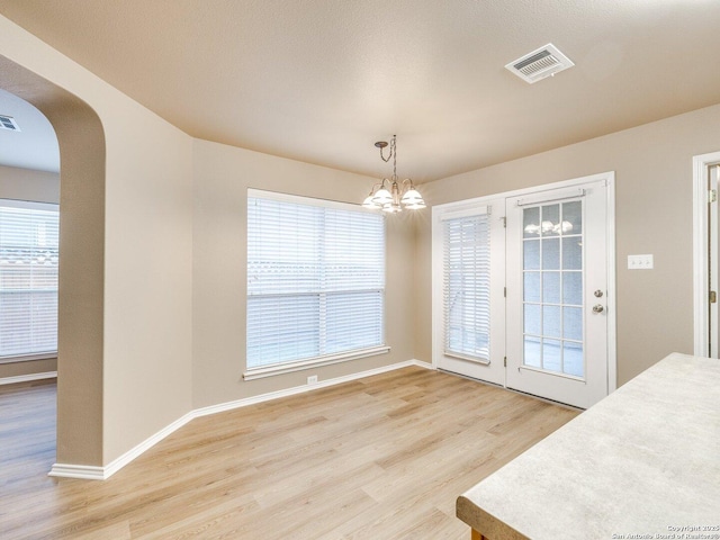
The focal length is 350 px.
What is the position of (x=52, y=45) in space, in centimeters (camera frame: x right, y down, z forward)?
(-166, -121, 186)

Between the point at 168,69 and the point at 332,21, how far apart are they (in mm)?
1091

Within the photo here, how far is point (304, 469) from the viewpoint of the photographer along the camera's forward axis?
2.31 metres

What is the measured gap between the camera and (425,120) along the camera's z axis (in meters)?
2.74

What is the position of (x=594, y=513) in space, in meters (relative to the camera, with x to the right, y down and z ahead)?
(0.45, 0.47, 0.66)

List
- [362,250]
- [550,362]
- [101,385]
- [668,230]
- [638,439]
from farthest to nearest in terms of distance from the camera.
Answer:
[362,250]
[550,362]
[668,230]
[101,385]
[638,439]

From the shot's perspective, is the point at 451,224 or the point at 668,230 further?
the point at 451,224

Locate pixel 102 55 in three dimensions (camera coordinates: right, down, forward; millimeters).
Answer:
(-1448, -1207, 1944)

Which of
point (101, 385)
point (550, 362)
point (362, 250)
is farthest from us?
point (362, 250)

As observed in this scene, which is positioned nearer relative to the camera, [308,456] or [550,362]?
[308,456]

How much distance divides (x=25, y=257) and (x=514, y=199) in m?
5.89

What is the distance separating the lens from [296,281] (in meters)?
3.78

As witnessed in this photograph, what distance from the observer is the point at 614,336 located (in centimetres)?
305

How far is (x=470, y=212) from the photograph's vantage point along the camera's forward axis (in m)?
4.15

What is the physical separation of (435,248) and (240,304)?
2.56 m

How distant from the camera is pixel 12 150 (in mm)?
3619

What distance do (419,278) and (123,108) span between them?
368 centimetres

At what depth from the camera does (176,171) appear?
2947mm

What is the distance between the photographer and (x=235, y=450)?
2555 millimetres

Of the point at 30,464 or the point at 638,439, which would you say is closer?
the point at 638,439

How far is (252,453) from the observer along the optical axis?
251cm

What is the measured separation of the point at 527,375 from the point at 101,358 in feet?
12.3

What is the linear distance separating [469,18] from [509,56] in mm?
419
